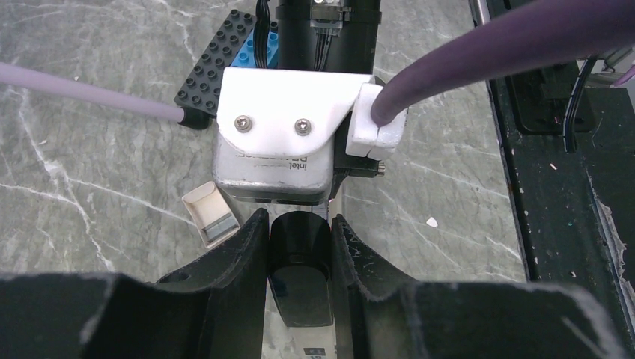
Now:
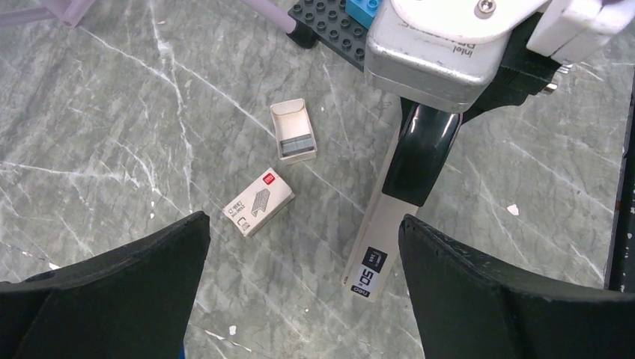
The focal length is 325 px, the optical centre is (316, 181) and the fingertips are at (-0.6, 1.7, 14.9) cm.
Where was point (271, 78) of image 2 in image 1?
[176, 168]
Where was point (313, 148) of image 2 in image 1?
[236, 225]
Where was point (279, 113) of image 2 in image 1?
[193, 201]
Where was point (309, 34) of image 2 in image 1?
[200, 116]
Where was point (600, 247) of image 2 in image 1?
[509, 231]
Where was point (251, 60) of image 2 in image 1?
[151, 155]
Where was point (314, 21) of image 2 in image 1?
[202, 102]
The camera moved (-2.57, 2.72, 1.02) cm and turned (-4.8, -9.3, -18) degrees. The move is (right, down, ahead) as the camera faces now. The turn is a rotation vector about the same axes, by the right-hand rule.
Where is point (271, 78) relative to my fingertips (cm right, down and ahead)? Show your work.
In image 1: (176, 168)
Lens distortion: small
Corrected for the turn = (176, 168) rotated by (4.8, 9.3, 18) degrees = (247, 109)
Parallax in y = 109 - 78 = 31 px
Pixels from centre = 109 - 181 = -72 px
Depth = (focal length * move down - pixels from centre * move ahead) / parallax = (325 * 2.72 - (-72) * 1.02) / 31 = (884 - (-73.44)) / 31 = 957.44 / 31 = 30.9 cm
Right of the camera = (x - centre x) * depth / focal length = (271 - 316) * 30.9 / 325 = -4.3 cm
Down from the camera = (y - centre y) * depth / focal length = (78 - 181) * 30.9 / 325 = -9.8 cm
Offset = (right, down, depth) - fingertips = (-4.3, -9.8, 30.9) - (-0.6, 1.7, 14.9) = (-3.7, -11.5, 16.0) cm
If I closed now, would that point be between the fingertips? no
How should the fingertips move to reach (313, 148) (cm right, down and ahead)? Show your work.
In image 1: (236, 225)
Lens distortion: small
Corrected for the turn = (236, 225) rotated by (4.8, 9.3, 18) degrees = (285, 179)
Parallax in y = 179 - 148 = 31 px
Pixels from centre = 179 - 181 = -2 px
Depth = (focal length * move down - pixels from centre * move ahead) / parallax = (325 * 2.72 - (-2) * 1.02) / 31 = (884 - (-2.04)) / 31 = 886.04 / 31 = 28.6 cm
Right of the camera = (x - centre x) * depth / focal length = (313 - 316) * 28.6 / 325 = -0.3 cm
Down from the camera = (y - centre y) * depth / focal length = (148 - 181) * 28.6 / 325 = -2.9 cm
Offset = (right, down, depth) - fingertips = (-0.3, -2.9, 28.6) - (-0.6, 1.7, 14.9) = (0.3, -4.6, 13.7) cm
If I closed now, would that point be between the fingertips? no
